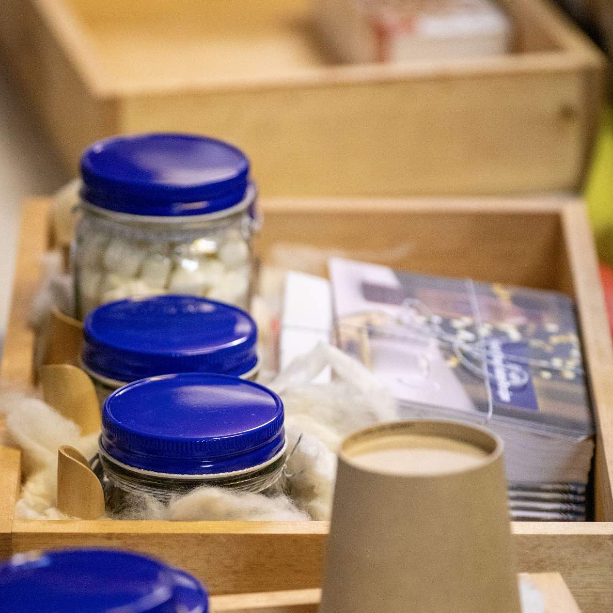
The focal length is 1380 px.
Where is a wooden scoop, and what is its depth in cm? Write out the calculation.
Pixel: (78, 486)
Opposite edges: (64, 445), (89, 519)
Apparent size = √((89 − 64)² + (519 − 445)²) = 78 px
Physical size ≈ 2.8 cm
Distance from the camera = focal length × physical size ÷ apparent size = 1380 × 2.8 ÷ 78 = 49.5 cm
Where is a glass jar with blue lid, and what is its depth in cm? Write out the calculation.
Pixel: (189, 437)
Opposite edges: (99, 446), (283, 428)
Apparent size = √((283 − 99)² + (446 − 428)²) = 185 px
Physical size ≈ 6.4 cm
Distance from the camera = focal length × physical size ÷ apparent size = 1380 × 6.4 ÷ 185 = 47.7 cm
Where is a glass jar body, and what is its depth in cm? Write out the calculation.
Pixel: (180, 485)
Opposite edges: (103, 485), (285, 477)
Apparent size = √((285 − 103)² + (485 − 477)²) = 182 px
Physical size ≈ 6.4 cm
Distance from the camera = focal length × physical size ÷ apparent size = 1380 × 6.4 ÷ 182 = 48.5 cm
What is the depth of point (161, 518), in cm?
48.7
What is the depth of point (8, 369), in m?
0.615
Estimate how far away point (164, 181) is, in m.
0.590
